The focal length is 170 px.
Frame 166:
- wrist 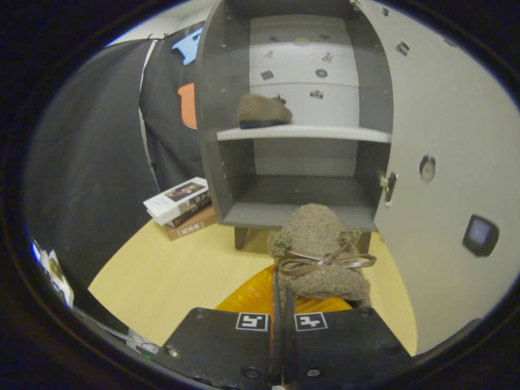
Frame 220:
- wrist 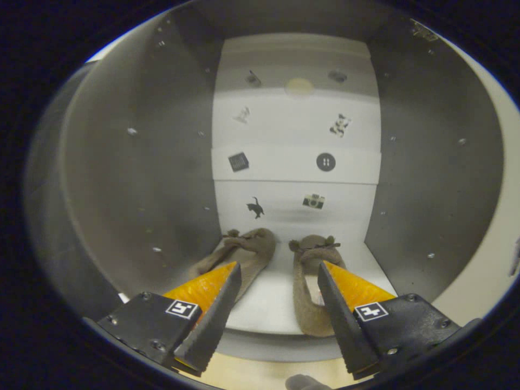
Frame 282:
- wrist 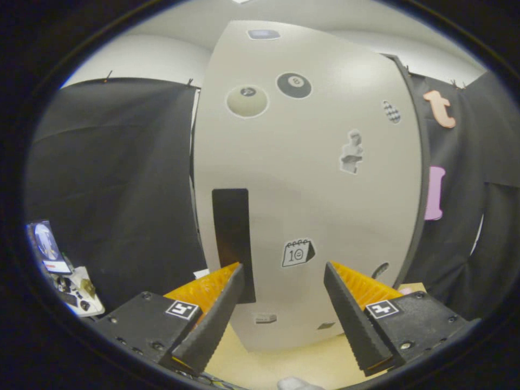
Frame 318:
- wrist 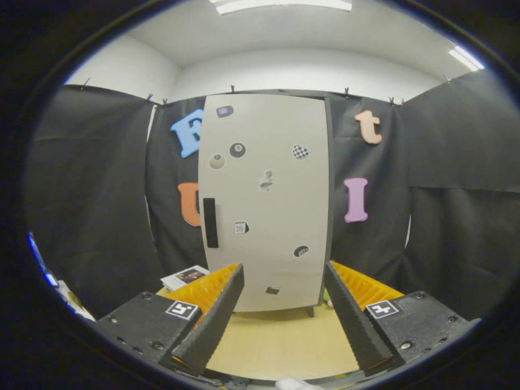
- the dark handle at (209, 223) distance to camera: 41.9 centimetres
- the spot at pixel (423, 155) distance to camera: 67.0 centimetres
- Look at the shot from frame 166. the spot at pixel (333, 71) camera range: 36.8 centimetres
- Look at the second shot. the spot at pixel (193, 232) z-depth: 28.3 centimetres
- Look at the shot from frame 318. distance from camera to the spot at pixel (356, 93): 86.8 centimetres
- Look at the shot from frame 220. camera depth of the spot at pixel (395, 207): 23.8 centimetres
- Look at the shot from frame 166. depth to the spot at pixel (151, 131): 74.0 centimetres
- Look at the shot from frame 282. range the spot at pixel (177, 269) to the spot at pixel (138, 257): 26.1 centimetres
